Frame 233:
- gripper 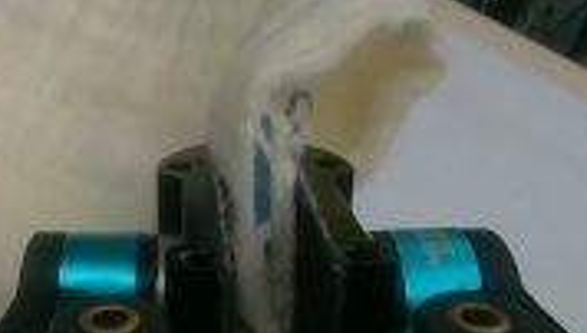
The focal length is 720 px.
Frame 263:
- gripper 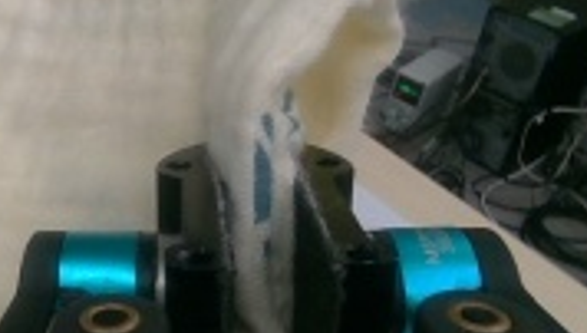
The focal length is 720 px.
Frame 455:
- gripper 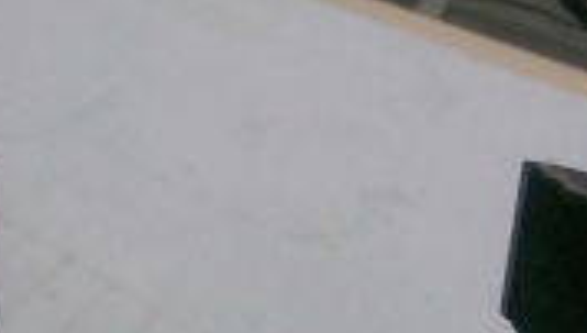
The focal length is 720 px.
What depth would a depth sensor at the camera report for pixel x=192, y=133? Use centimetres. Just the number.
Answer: 32.4
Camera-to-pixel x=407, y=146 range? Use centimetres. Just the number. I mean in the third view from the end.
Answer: 35.6
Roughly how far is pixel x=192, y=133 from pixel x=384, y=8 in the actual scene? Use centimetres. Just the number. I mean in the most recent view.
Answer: 20.8
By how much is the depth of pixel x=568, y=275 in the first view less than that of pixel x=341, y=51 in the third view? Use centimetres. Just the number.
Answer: 10.1
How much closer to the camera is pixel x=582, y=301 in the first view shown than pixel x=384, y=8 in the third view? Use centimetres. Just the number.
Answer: 18.2
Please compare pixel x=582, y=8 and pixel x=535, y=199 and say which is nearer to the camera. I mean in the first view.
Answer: pixel x=535, y=199
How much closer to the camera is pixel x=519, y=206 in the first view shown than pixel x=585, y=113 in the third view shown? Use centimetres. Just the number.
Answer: 6.5
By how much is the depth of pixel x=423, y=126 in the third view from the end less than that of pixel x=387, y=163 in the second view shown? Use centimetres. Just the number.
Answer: 15.4
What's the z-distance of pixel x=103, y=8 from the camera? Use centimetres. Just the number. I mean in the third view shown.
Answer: 40.1
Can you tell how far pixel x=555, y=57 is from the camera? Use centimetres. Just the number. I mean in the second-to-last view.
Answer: 159.2
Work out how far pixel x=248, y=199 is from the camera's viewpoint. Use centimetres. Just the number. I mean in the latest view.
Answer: 29.7
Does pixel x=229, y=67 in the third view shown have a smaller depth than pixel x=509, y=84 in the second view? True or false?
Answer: true
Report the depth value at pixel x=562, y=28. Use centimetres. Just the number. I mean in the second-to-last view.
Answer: 158.4
